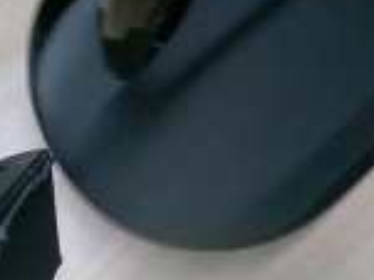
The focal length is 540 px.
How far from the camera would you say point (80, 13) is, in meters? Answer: Approximately 0.249 meters.
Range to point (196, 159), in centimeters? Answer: Point (196, 159) sits about 24.4 centimeters away.
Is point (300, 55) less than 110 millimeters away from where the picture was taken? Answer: No.
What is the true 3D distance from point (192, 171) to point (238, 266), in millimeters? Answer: Approximately 47 millimeters.
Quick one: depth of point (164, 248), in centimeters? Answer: It's roughly 23.4 centimeters from the lens.
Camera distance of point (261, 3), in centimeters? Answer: Point (261, 3) sits about 26.5 centimeters away.
